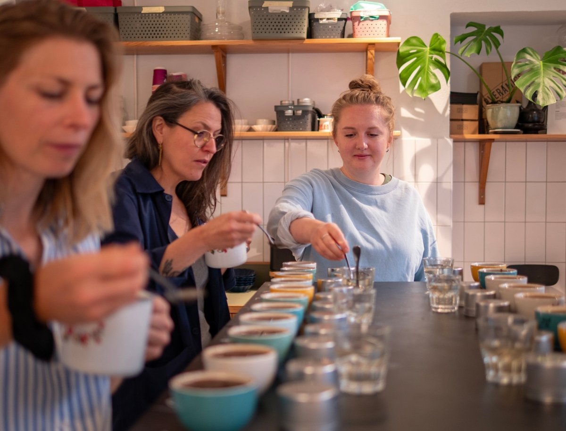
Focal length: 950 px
**Tell me how far it is between the water glass seen at (505,346) and the gray plastic basket seen at (159,23). Roughly is fine. Don't use digits.**
six feet

**What's the camera's distance to the gray plastic basket seen at (159,23)? Roughly is fine. Don't use digits.**
nine feet

**The gray plastic basket seen at (159,23) or the teal ceramic cup seen at (263,337): which one's larger?**
the gray plastic basket

**The water glass seen at (505,346) — depth? Roughly is fine. Don't use digits.**
four feet

**Which is farther away in this picture, the eyeglasses or the teal ceramic cup seen at (263,337)?**
the eyeglasses

**Quick check: how far is the teal ceramic cup seen at (263,337) from the eyeglasses seen at (204,137)? Roughly is fine. Don't use digits.**
three feet

